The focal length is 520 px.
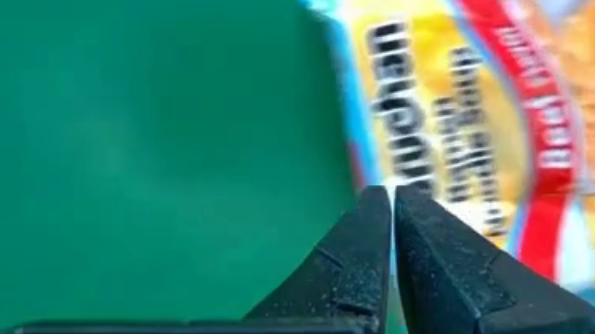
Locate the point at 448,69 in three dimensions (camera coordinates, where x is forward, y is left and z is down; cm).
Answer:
(16.9, -5.1, -3.3)

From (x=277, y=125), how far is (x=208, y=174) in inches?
1.27

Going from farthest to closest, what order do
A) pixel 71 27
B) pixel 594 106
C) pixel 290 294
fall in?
pixel 71 27 → pixel 594 106 → pixel 290 294

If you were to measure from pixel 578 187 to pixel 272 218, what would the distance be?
112mm

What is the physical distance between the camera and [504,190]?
17.2 cm

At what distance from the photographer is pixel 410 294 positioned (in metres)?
0.09

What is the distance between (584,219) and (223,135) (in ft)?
0.43

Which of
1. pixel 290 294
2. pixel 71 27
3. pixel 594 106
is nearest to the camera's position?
pixel 290 294

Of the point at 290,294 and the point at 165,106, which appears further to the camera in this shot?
the point at 165,106

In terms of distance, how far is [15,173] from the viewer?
19.9 centimetres

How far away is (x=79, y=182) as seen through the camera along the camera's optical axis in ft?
0.66

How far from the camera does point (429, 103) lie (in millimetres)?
172

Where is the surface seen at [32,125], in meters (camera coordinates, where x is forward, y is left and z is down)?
(0.196, 0.095, -0.015)

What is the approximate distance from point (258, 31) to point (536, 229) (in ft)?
0.40

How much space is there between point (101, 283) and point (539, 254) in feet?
0.53

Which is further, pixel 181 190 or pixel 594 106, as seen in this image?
pixel 181 190

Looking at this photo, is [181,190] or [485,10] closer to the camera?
[485,10]

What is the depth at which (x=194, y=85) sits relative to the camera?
195 millimetres

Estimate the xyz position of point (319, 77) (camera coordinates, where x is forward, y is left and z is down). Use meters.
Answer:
(0.197, -0.009, -0.034)

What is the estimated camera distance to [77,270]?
0.21m

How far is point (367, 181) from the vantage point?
17.8 cm

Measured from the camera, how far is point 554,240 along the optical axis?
16.8 cm

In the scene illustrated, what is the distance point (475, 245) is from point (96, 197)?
162 millimetres
